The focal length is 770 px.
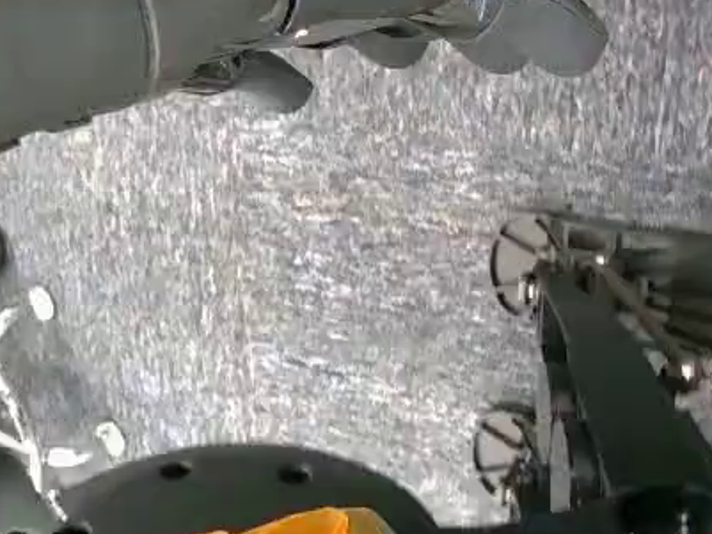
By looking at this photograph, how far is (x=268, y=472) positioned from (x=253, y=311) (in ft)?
2.223

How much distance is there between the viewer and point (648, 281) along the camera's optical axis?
0.611 metres

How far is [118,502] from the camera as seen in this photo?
0.684 feet

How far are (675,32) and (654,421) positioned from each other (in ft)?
1.151

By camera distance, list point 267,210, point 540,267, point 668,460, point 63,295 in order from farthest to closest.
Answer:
1. point 63,295
2. point 267,210
3. point 540,267
4. point 668,460

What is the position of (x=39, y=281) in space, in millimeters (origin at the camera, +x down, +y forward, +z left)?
(20, 1101, 440)

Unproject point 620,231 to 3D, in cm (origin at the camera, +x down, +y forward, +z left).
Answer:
(-3.0, 62.4, -22.1)

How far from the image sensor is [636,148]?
0.605 m

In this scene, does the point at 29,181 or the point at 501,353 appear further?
the point at 29,181

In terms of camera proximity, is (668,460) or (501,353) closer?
(668,460)

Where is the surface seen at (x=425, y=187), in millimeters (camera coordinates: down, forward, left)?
(-76, 722, -67)

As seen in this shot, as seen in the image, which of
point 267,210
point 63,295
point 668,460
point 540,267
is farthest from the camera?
point 63,295

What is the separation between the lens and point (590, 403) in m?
0.360

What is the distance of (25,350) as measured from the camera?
116.9cm

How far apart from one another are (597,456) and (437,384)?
460 mm

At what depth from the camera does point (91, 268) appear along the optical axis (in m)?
1.029

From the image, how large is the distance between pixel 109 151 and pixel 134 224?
92 millimetres

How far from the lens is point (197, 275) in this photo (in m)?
0.925

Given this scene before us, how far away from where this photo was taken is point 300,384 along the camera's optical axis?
2.916 feet

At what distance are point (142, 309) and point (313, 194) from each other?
330 mm

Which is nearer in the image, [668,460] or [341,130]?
[668,460]

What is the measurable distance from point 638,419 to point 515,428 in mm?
403

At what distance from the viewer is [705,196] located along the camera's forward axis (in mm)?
587
